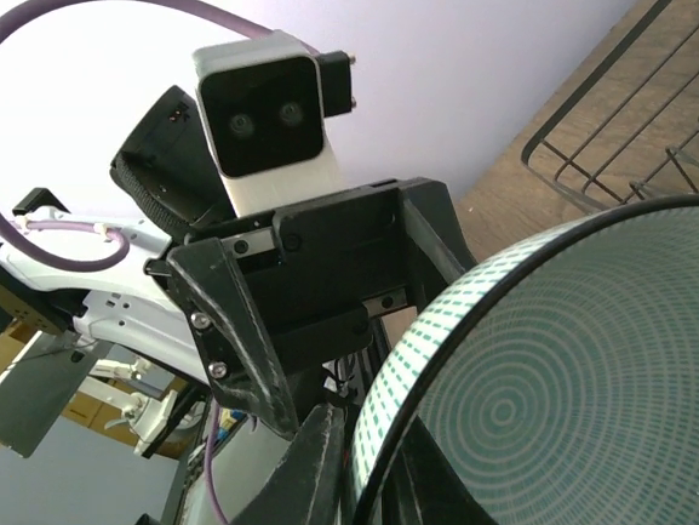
Comparing the surface at (202,152) and the surface at (32,471), the more distant object is the surface at (32,471).
Comparing the surface at (453,78) and the surface at (616,478), the more distant object is the surface at (453,78).
Comparing the surface at (149,429) and the surface at (142,62), the more distant object is the surface at (149,429).
The distance of the surface at (32,471) from the surface at (149,429) is about 222.8 centimetres.
Along the camera's viewing axis, the surface at (341,300) is 21.1 centimetres out.
Taking depth into account, the surface at (142,62) and the surface at (453,78) are 46.1 centimetres apart.
The segment joining the surface at (616,478) and the surface at (341,300) has a length of 12.3 centimetres.
